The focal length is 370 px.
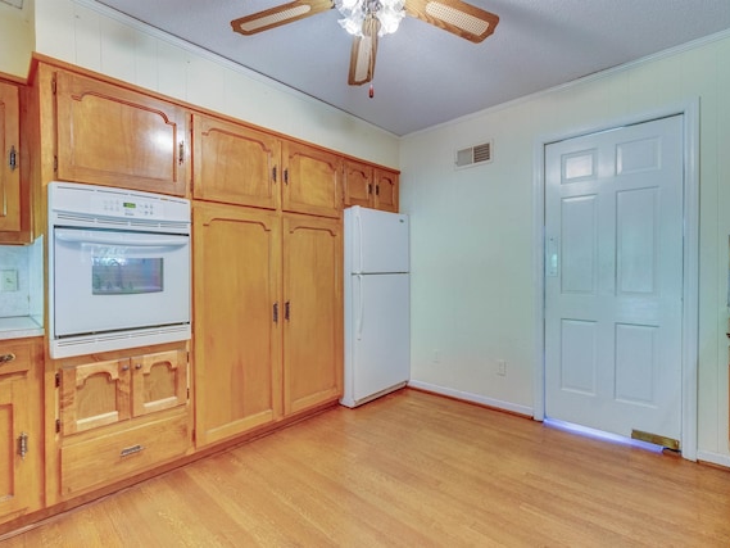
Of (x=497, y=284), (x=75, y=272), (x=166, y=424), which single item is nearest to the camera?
(x=75, y=272)

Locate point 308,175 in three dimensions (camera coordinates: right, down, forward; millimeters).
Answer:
(-438, -761, 2825)

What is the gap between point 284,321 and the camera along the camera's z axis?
8.67ft

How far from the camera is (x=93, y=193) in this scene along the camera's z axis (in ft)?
5.62

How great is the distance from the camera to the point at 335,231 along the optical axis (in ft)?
10.0

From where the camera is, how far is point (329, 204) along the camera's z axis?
299 cm

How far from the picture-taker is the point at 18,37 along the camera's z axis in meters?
1.86

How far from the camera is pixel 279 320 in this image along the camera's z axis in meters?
2.61

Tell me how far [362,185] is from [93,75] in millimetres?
2030

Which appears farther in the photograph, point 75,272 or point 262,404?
point 262,404

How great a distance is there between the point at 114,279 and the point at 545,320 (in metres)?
2.88

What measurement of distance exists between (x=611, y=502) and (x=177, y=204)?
2748 mm

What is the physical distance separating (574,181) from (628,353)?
1.25m

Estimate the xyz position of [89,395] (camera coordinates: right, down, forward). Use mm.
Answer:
(-1354, 598, 1769)

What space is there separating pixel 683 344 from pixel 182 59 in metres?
3.50

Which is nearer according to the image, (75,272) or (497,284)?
(75,272)

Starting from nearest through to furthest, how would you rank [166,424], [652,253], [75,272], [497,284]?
[75,272] → [166,424] → [652,253] → [497,284]

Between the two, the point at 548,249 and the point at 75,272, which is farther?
the point at 548,249

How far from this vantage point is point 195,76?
222 cm

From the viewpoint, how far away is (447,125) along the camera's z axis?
11.1ft

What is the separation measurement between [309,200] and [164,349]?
1.45 m

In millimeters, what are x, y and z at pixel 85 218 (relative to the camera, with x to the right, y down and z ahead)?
(-1310, -258, 1688)

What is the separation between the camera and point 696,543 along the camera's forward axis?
1608 millimetres
